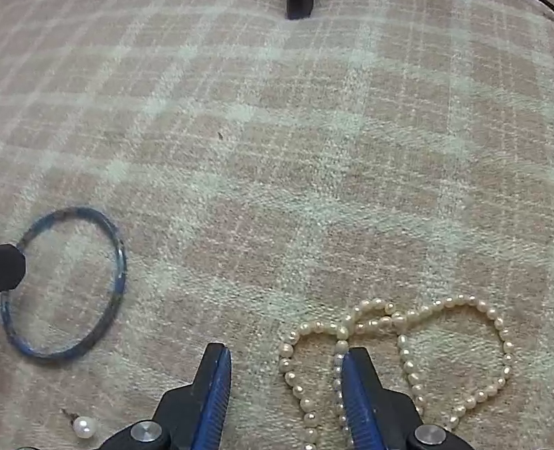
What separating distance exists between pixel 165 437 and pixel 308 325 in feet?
0.227

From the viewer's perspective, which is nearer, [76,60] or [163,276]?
[163,276]

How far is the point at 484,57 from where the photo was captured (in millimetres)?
177

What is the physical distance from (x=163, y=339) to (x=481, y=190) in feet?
0.433

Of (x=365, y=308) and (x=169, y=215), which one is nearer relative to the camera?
(x=365, y=308)

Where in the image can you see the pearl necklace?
(410, 351)

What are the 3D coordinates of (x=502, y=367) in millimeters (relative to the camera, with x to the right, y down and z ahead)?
(75, 47, 116)

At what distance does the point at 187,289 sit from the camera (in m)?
0.146

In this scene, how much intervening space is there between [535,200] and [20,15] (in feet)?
1.315

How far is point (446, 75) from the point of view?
0.572ft

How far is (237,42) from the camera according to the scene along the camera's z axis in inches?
8.00

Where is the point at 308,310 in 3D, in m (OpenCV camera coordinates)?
(0.011, 0.029, 0.136)

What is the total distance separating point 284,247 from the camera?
5.80 inches

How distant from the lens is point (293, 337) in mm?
132

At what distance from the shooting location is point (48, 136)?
0.196 meters

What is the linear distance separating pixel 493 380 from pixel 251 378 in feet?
0.265

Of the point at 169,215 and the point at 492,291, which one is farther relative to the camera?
the point at 169,215

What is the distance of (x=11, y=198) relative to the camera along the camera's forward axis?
18.2cm
